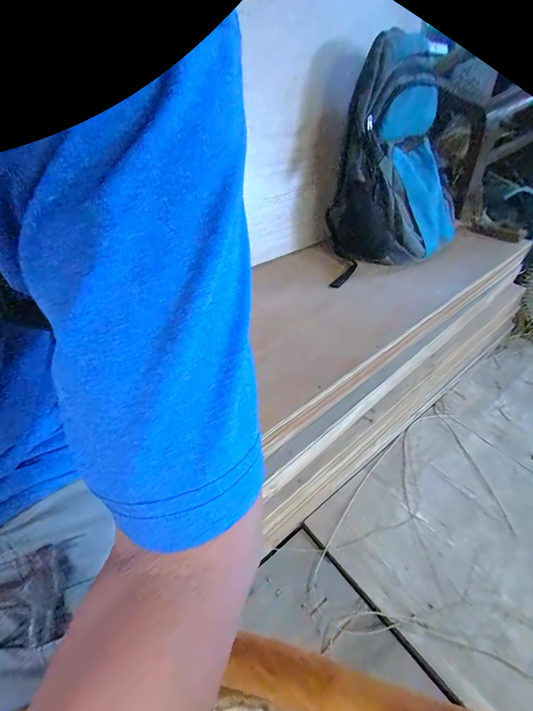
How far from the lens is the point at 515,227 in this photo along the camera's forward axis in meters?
0.967

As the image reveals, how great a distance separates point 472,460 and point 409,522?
23.9 cm

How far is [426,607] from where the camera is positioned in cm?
57.0

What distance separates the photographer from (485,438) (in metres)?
0.843

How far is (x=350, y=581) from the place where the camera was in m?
0.593

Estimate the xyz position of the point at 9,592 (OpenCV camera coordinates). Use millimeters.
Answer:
(-167, 154, 225)

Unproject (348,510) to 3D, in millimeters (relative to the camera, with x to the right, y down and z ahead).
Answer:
(161, 305, 685)

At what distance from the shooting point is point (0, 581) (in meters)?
0.228

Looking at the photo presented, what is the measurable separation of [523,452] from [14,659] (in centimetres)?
96.9

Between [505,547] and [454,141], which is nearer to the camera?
[505,547]

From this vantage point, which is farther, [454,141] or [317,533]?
[454,141]

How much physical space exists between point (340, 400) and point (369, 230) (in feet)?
1.473

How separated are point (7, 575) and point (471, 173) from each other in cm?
162.0

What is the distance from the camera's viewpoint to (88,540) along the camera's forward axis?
10.01 inches

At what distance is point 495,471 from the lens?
2.536 feet

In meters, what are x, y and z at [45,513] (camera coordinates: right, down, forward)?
(-0.163, 0.116, 0.255)

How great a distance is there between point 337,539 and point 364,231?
0.684m

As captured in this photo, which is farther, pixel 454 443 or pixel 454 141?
pixel 454 141

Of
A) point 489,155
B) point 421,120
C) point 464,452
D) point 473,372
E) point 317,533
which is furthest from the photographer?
point 489,155

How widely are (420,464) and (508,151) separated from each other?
3.089 ft

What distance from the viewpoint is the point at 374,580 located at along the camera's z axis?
0.597m

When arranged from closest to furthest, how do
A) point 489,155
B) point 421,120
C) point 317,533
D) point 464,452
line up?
point 317,533
point 464,452
point 421,120
point 489,155

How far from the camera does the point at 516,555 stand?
0.633m
